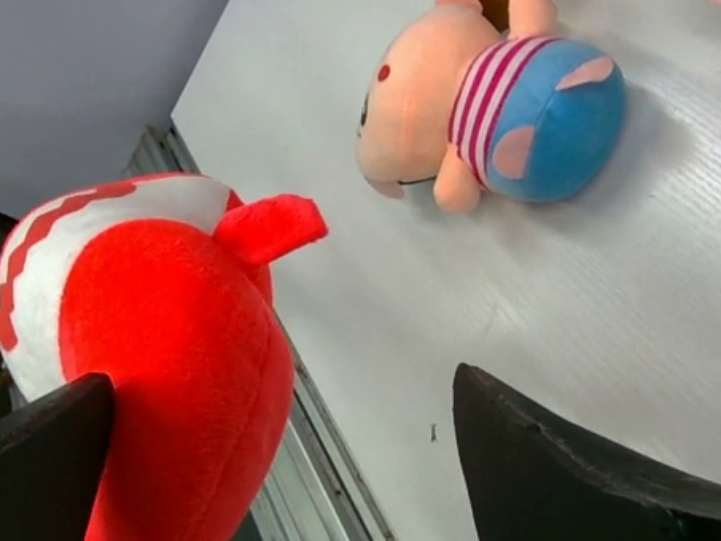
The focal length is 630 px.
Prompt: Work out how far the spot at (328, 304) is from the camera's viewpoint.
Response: 52.9 cm

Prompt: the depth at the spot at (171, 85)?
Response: 82.2 cm

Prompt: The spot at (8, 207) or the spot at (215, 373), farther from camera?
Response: The spot at (8, 207)

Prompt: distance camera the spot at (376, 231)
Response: 50.7 cm

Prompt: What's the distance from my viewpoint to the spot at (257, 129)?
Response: 65.5 cm

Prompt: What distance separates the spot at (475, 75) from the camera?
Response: 36.6 cm

